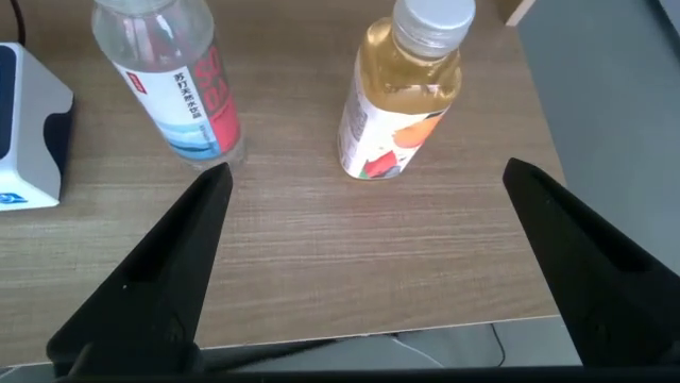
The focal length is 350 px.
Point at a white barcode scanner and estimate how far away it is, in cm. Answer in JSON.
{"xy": [26, 127], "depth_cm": 25.2}
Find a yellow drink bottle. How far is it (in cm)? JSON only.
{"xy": [404, 96], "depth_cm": 20.5}
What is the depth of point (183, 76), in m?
0.18
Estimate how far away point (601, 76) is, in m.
1.46
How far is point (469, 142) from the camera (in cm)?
36.2
